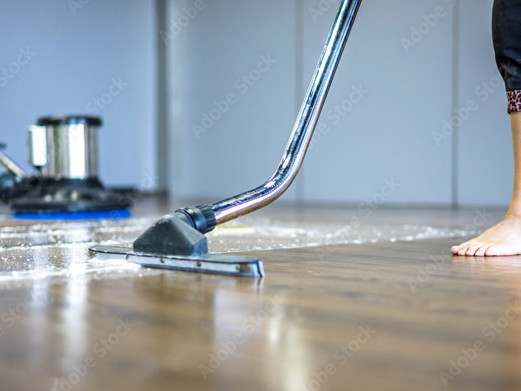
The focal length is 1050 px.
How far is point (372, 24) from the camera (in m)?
5.14
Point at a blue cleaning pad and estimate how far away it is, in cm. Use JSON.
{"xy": [76, 215], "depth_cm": 369.8}
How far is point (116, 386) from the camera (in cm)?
128.6
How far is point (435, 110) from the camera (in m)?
4.84
